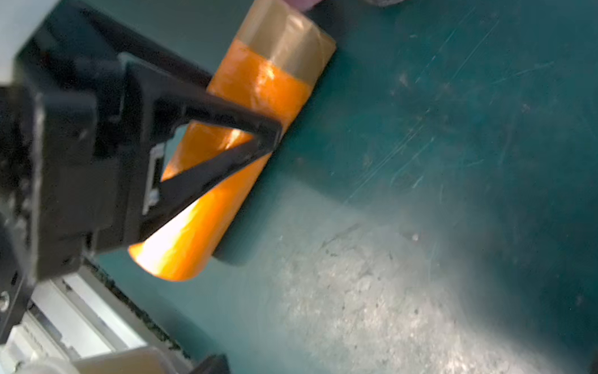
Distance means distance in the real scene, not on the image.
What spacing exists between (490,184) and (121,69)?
154 mm

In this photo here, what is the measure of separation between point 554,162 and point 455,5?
0.09 metres

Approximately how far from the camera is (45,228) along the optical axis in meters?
0.14

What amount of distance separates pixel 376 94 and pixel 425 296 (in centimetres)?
10.3

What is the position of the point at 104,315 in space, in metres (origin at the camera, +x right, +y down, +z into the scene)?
(-0.125, 0.080, 0.302)

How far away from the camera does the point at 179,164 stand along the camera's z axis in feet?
0.69

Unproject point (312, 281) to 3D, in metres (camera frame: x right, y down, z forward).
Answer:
(0.010, 0.048, 0.217)

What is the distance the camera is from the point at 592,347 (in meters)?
0.14

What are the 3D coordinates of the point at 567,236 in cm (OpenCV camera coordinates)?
(11.7, 2.0, 14.5)

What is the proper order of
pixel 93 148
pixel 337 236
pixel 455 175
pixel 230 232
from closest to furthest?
1. pixel 93 148
2. pixel 455 175
3. pixel 337 236
4. pixel 230 232

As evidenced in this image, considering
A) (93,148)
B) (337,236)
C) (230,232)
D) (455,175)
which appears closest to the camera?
(93,148)

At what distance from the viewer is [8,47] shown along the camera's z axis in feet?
0.43

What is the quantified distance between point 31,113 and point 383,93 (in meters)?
0.14

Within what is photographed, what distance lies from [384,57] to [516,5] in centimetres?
7.2

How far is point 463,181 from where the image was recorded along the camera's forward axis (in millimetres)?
173

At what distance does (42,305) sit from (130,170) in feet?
0.81

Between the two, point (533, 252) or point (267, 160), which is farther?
point (267, 160)

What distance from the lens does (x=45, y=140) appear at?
0.13 meters

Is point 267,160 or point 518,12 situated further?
point 267,160

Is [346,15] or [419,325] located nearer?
[419,325]

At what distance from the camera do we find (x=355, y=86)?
0.21m

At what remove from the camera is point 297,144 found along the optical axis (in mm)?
231

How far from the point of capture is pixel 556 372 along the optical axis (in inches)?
5.67
